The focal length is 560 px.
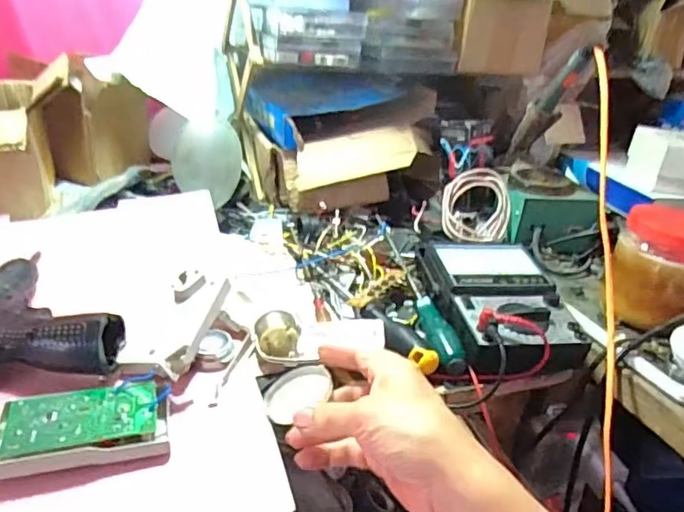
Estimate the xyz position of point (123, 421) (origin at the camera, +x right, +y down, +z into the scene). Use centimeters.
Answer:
(-15.4, 11.7, 39.2)

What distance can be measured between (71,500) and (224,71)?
27.02 inches

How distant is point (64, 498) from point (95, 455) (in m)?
0.031

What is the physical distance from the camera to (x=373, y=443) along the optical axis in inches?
13.29

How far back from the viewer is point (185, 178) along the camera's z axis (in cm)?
72.4

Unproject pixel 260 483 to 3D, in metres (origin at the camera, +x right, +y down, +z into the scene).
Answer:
(-0.055, 0.154, 0.376)

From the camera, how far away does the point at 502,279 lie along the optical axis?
1.789ft

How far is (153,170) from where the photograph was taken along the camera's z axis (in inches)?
32.73

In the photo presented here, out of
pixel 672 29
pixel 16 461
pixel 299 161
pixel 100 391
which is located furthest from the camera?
pixel 672 29

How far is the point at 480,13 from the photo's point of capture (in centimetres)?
68.0

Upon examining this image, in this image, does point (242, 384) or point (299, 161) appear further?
point (299, 161)

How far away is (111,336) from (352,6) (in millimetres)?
492

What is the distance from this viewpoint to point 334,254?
24.76 inches

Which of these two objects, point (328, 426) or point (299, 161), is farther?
point (299, 161)

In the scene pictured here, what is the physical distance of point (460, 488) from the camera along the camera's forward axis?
0.311 m

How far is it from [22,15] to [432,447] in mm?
791

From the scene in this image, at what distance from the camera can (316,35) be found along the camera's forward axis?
0.665 metres

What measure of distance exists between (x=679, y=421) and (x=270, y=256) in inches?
16.38

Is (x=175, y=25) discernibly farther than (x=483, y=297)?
Yes

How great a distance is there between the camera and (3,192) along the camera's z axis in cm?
68.8

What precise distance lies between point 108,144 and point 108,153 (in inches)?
0.54

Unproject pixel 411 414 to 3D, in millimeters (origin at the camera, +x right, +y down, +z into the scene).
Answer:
(43, 99, 346)

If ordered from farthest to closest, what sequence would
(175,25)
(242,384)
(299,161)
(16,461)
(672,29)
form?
(672,29) → (175,25) → (299,161) → (242,384) → (16,461)
